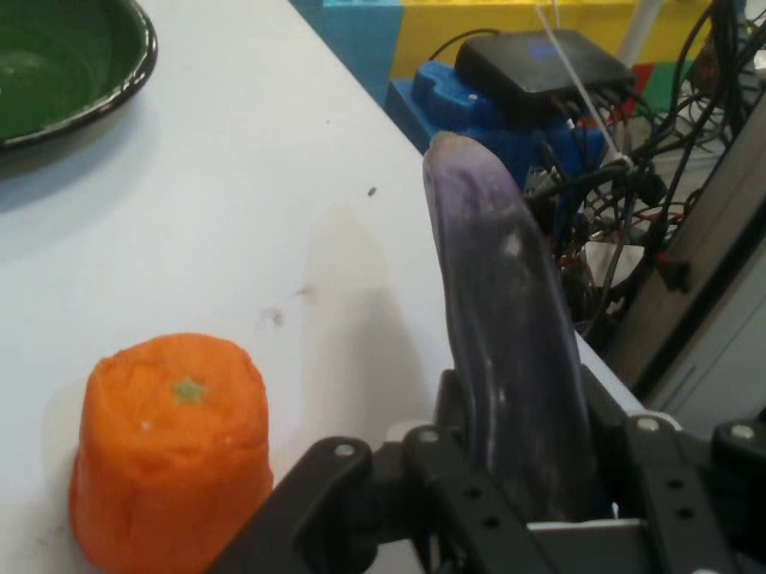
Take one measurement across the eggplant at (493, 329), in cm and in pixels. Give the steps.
Real size ≈ 2.9 cm
Endpoints: (449, 338), (569, 316)
Size in pixels = √((569 − 449)² + (338 − 316)²) = 122 px
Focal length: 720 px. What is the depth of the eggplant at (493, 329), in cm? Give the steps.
Depth = focal length × real size ÷ size in pixels = 720 × 2.9 ÷ 122 = 17.1 cm
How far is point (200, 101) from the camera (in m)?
0.40
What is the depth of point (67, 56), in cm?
39.6
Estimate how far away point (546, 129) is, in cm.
96.9
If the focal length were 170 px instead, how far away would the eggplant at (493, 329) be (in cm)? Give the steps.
Depth = focal length × real size ÷ size in pixels = 170 × 2.9 ÷ 122 = 4.0 cm
